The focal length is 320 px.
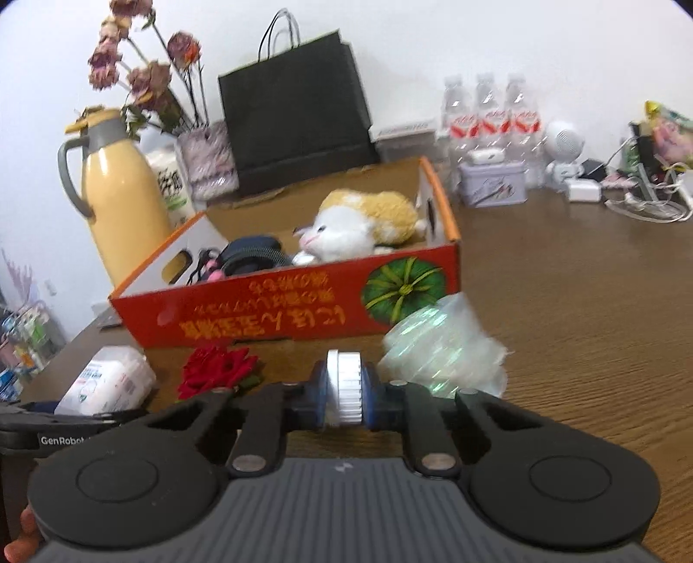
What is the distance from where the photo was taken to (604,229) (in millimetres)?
313

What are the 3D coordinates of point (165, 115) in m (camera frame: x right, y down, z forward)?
(-0.355, -0.343, 0.497)

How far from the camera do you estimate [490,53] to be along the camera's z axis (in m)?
0.439

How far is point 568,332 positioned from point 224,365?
9.55 inches

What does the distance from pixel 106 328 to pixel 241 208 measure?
276 millimetres

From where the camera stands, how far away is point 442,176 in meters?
0.481

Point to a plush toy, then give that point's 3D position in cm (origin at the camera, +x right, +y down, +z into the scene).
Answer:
(351, 227), at (0.5, -5.2, 26.5)

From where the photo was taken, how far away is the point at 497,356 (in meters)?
0.144

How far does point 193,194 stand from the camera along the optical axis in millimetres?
576

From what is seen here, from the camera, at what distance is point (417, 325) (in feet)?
0.504

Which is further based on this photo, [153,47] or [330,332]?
[153,47]

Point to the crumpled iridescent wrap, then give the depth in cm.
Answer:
(446, 346), 13.6 cm

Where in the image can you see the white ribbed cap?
[344,385]

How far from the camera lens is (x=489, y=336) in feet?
0.697

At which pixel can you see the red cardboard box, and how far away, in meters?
[268,316], 0.244 meters

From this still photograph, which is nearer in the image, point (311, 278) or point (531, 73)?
point (311, 278)

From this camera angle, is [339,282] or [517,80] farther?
[517,80]

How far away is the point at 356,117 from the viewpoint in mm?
460

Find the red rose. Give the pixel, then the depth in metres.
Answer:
(218, 368), 0.199 metres

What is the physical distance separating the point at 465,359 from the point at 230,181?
1.849 ft

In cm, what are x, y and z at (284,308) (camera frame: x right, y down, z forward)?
(-4.5, 1.3, 23.7)

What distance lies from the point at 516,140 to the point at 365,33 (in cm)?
34.7
